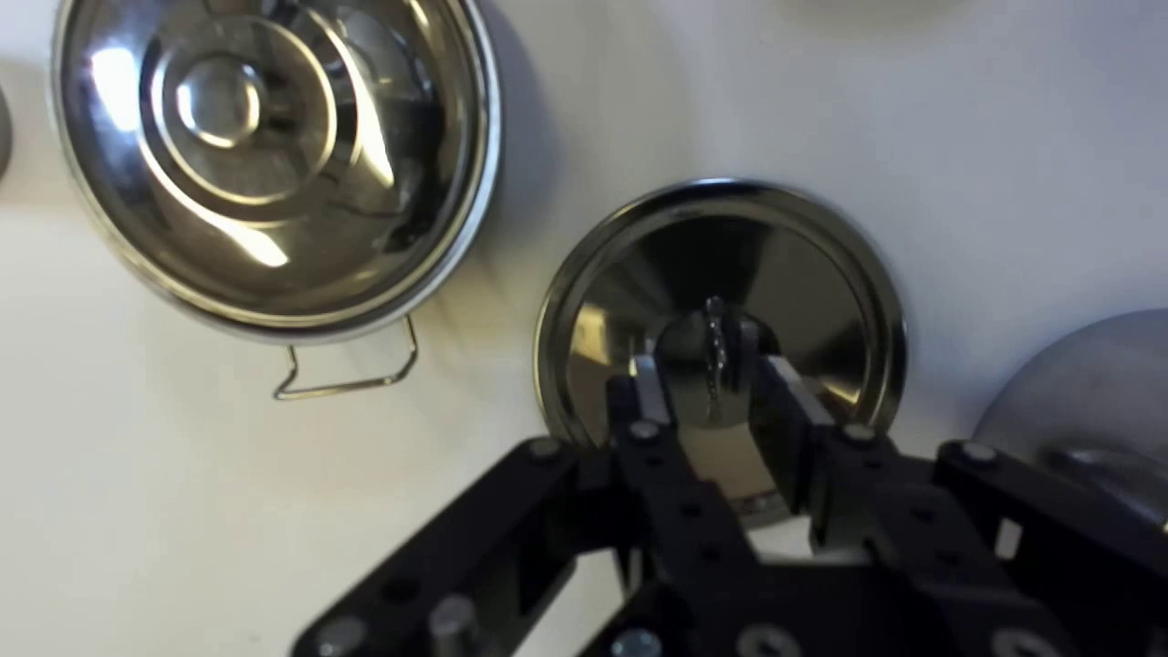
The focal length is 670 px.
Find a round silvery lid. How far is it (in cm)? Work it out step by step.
Location: (281, 124)
Opposite edges: (74, 168), (496, 168)
Apparent size = 496 − 74 = 422 px
Physical size ≈ 9.3 cm
Distance = focal length × physical size / apparent size = 670 × 9.3 / 422 = 14.8 cm
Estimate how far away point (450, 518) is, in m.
0.102
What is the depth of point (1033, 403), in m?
0.165
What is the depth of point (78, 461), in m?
0.215
